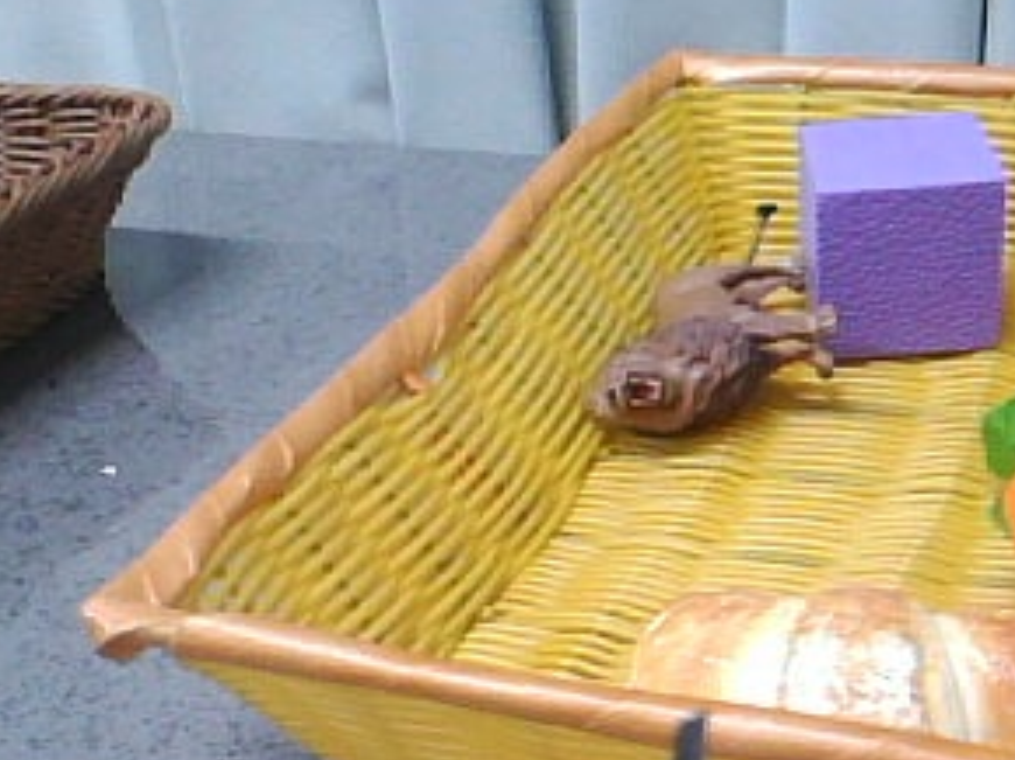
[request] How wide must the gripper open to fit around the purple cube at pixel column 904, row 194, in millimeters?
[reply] 64 mm
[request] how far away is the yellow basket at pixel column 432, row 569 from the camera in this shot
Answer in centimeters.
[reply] 44.2 cm
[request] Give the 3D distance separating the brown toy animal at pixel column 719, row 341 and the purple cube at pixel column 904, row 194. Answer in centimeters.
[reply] 7.6 cm
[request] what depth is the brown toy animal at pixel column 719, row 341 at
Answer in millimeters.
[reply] 523 mm
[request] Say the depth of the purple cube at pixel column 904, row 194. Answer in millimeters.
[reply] 536 mm
